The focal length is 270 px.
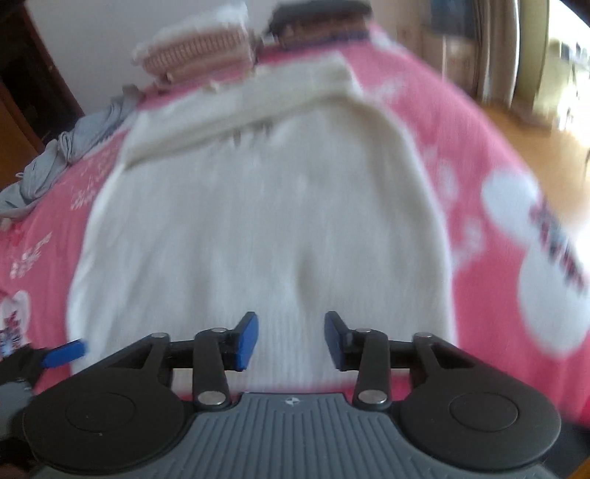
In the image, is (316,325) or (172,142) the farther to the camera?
(172,142)

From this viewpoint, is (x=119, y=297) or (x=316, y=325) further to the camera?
(x=119, y=297)

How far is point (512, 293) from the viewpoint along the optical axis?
16.9cm

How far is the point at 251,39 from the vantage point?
1.774 ft

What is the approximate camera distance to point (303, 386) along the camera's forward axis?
174 mm

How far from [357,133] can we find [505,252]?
0.680 ft

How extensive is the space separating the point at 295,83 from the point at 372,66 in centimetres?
17.8

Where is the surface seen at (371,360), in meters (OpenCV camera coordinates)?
(0.023, 0.032, 0.075)

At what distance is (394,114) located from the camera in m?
0.312

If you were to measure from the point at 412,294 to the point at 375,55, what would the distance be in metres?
0.527

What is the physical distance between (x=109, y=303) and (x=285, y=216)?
0.714ft

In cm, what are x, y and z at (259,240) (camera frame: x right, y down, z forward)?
(-3.0, -1.1, 25.1)

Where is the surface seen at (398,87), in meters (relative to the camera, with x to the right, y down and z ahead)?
(0.167, -0.261, 0.353)

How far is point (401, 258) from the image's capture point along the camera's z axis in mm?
205

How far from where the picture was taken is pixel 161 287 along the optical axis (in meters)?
0.251

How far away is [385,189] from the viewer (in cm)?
24.1

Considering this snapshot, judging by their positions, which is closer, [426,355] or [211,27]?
[426,355]

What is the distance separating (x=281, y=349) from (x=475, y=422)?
16.1 cm

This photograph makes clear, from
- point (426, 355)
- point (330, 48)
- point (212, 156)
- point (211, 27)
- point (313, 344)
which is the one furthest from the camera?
point (330, 48)

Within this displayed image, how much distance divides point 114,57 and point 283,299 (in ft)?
6.188

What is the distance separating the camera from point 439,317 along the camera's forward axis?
0.171 m

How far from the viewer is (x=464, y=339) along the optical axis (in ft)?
0.539

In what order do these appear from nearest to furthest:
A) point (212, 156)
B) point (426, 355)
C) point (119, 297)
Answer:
point (426, 355), point (119, 297), point (212, 156)
